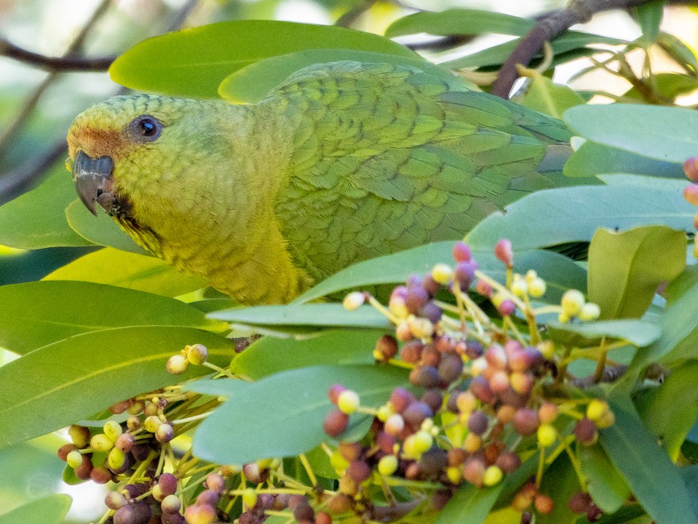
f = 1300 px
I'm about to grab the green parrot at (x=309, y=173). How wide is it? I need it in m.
0.076 m
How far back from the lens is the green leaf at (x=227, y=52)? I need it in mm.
485 mm
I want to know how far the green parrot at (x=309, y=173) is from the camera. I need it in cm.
46.6 cm
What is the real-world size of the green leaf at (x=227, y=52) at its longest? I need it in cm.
11.2 cm
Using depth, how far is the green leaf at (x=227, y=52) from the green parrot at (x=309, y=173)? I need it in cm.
5.9 cm
